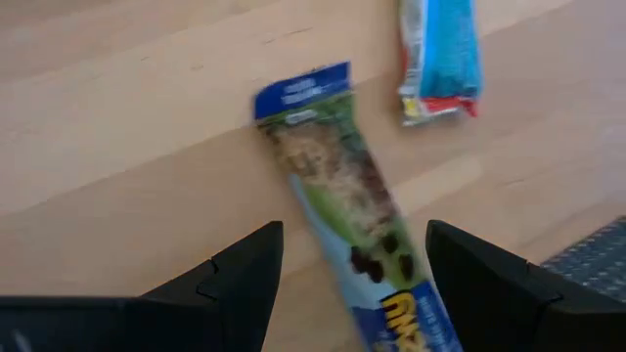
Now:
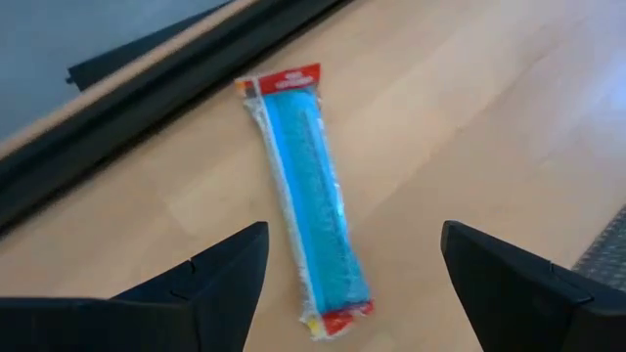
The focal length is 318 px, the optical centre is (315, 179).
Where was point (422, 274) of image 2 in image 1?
[526, 112]
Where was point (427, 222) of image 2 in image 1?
[541, 65]
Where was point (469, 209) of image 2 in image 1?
[589, 69]
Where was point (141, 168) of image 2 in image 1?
out of view
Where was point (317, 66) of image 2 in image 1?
out of view
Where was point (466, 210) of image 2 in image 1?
[585, 68]
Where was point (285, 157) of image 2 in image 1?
out of view
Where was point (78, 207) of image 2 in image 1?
out of view
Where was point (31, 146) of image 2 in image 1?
out of view
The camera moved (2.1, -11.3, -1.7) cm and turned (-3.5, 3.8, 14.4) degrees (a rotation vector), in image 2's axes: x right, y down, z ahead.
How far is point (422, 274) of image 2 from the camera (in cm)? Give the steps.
In image 1: (526, 112)
Lens distortion: small
Corrected for the turn = (526, 112) rotated by (3.5, -3.8, -14.4) degrees = (476, 47)
Disparity in y = 47 - 274 = -227 px
Pixels from centre = 47 - 179 = -132 px
Depth = (focal length * move down - pixels from centre * move ahead) / disparity = (318 * (-11.3) - (-132) * (-1.7)) / (-227) = (-3593.4 - 224.4) / (-227) = -3817.8 / (-227) = 16.8 cm
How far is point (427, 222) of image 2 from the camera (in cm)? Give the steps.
In image 1: (541, 65)
Lens distortion: small
Corrected for the turn = (541, 65) rotated by (3.5, -3.8, -14.4) degrees = (480, -2)
Disparity in y = -2 - 222 = -224 px
Pixels from centre = -2 - 179 = -181 px
Depth = (focal length * move down - pixels from centre * move ahead) / disparity = (318 * (-11.3) - (-181) * (-1.7)) / (-224) = (-3593.4 - 307.7) / (-224) = -3901.1 / (-224) = 17.4 cm
